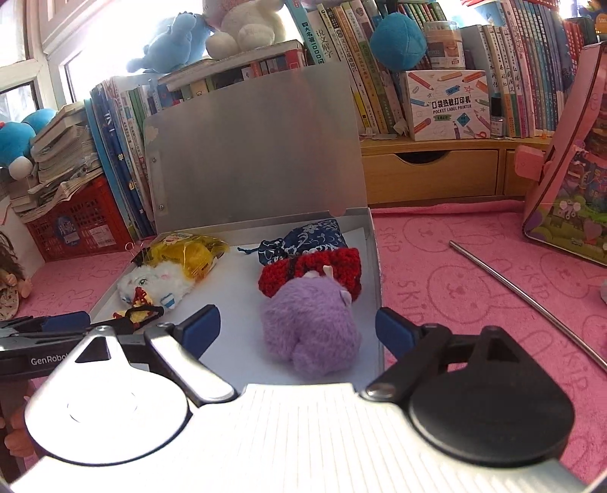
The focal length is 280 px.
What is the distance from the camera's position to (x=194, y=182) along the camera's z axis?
38.2 centimetres

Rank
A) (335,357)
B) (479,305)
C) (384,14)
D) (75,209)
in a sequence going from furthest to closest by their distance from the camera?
(75,209) → (384,14) → (479,305) → (335,357)

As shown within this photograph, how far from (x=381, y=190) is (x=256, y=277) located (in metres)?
0.20

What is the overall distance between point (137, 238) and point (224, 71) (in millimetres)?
325

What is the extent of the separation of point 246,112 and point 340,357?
12.30 inches

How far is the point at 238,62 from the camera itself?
32.4 cm

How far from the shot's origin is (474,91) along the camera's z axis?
28.0cm

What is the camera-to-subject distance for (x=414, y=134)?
1.084 feet

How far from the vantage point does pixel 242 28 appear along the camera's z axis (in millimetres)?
308

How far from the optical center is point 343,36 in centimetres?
32.5

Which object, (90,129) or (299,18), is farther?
(90,129)

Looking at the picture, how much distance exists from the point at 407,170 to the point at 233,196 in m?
0.24

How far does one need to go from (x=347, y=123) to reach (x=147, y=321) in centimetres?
31.8

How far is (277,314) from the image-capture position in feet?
0.66

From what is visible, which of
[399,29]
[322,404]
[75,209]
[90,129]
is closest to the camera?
[322,404]

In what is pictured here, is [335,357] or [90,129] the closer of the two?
[335,357]

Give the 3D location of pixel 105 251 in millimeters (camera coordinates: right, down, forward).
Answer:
(-387, 20, 462)

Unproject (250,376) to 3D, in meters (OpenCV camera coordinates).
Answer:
(-0.039, 0.104, 0.199)

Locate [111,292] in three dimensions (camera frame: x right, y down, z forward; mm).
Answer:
(-227, 61, 280)

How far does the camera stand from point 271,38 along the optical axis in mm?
325

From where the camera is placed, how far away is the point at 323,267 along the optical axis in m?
0.21

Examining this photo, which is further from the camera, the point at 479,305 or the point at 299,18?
the point at 299,18

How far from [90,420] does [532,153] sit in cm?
39.9
